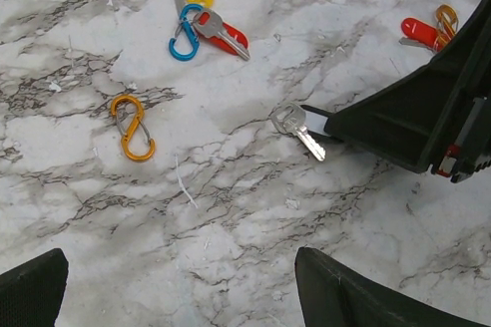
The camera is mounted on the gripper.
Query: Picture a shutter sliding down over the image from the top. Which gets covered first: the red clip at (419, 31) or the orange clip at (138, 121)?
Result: the red clip
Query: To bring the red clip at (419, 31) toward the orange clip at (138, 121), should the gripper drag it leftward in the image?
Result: yes
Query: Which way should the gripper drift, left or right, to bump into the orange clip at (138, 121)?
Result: left
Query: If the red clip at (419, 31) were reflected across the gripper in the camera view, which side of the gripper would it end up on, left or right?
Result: left
